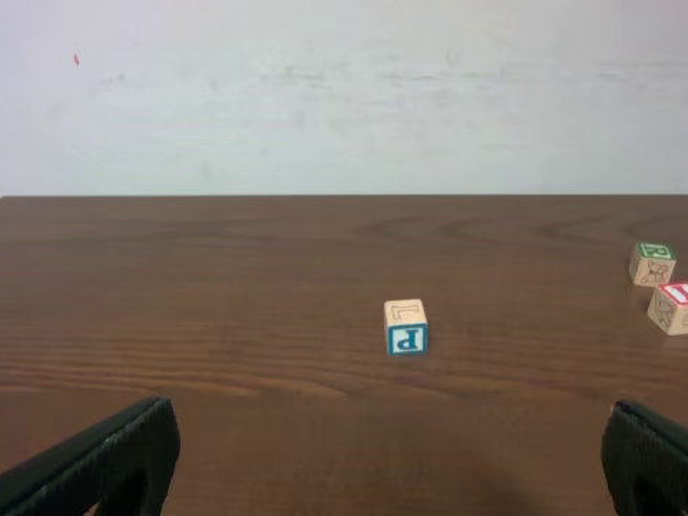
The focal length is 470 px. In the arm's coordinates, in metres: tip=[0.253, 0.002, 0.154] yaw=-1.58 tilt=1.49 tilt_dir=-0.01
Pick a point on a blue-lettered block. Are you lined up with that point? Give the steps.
Blue-lettered block: pixel (406, 317)
Going straight down, the gripper lands: below the image
Error right in the image ≈ 0.015 m
Error up in the image ≈ 0.212 m
Image right, in the arm's axes = (cos(yaw), sin(yaw)) = (cos(-1.58), sin(-1.58)) = (-0.009, -1.000)
Image up, in the arm's axes = (-sin(yaw), cos(yaw)) = (1.000, -0.009)
Move = error right × image right + error up × image up = 0.015 × (-0.009, -1.000) + 0.212 × (1.000, -0.009) = (0.212, -0.017) m
Target = tip + move = (0.253, 0.002) + (0.212, -0.017) = (0.465, -0.015) m
Length of the move = √(0.212² + (-0.017)²) = 0.213 m
Lined up (within 0.02 m)? 0.213 ≥ 0.02, so no
